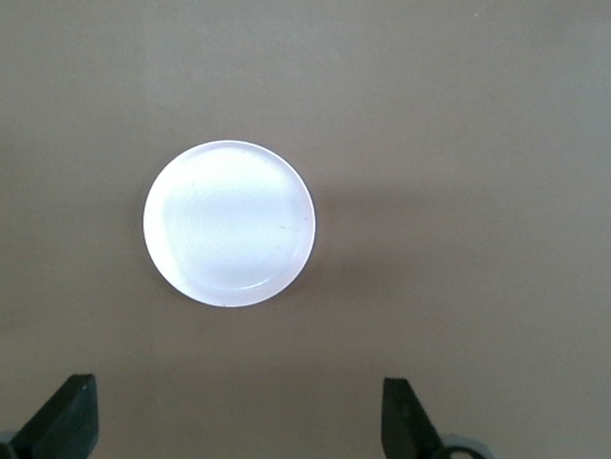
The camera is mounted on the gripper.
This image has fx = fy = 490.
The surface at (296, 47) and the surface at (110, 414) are 18.9 in apart.
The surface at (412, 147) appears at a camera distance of 21.2 in.
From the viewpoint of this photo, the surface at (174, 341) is 22.3 in away.
